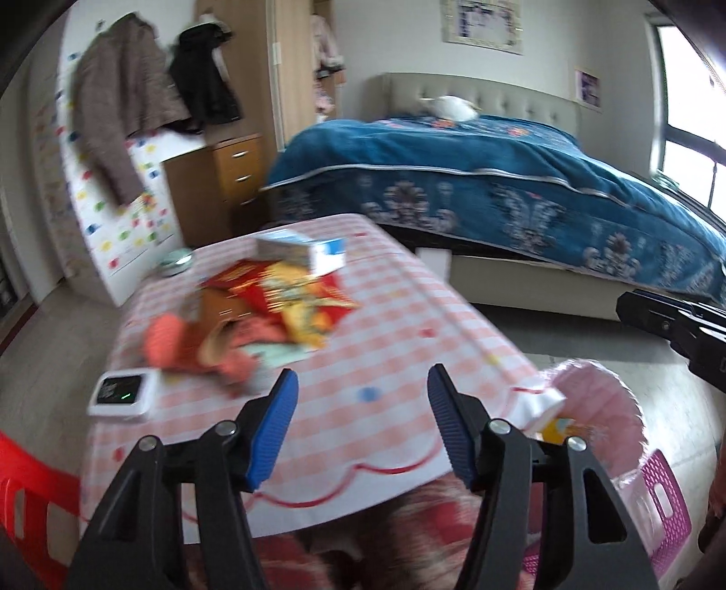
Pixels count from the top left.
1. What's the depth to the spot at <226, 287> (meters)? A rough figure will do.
Maybe 0.28 m.
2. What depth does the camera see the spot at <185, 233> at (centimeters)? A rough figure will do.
About 142 cm.
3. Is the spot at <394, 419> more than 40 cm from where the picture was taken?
no
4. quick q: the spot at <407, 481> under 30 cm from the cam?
yes
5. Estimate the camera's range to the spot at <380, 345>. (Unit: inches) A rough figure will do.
Its depth is about 10 in.
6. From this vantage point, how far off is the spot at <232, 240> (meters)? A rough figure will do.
It's roughly 0.47 m from the lens.
